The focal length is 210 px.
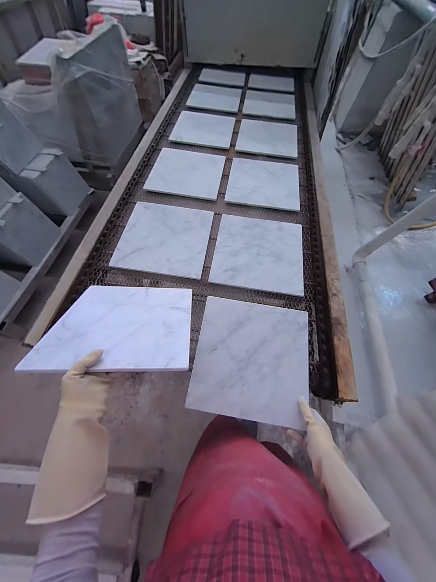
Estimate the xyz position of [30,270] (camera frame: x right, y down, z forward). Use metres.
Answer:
(-1.140, -0.124, 1.260)

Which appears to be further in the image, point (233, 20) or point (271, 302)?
point (233, 20)

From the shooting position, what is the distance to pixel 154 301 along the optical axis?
0.581 meters

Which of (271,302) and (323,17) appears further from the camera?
(323,17)

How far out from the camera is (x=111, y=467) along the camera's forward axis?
980 mm

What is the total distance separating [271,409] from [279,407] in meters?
0.022

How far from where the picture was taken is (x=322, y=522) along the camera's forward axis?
11.06 inches

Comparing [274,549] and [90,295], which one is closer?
[274,549]

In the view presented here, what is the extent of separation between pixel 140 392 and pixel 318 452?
99.8 cm

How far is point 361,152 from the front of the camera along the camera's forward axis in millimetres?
2084

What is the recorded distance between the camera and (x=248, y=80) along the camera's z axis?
136.3cm

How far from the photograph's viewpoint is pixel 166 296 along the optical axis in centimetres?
60.2

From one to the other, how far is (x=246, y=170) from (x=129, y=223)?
55.9 centimetres

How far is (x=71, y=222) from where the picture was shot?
1508 millimetres

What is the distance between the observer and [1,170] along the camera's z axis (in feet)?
3.905

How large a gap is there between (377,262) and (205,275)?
1.650 metres

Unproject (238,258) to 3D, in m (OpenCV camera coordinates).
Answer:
(0.069, -0.110, 0.700)

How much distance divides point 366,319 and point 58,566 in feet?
5.047

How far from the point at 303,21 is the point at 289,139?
82.6 centimetres

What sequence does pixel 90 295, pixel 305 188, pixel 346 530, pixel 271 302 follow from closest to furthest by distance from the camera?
pixel 346 530 → pixel 90 295 → pixel 271 302 → pixel 305 188

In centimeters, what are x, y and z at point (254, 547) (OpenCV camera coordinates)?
(3.6, 25.4, 20.4)

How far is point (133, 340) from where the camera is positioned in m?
0.450

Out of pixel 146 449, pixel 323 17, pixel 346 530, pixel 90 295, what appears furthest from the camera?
pixel 323 17
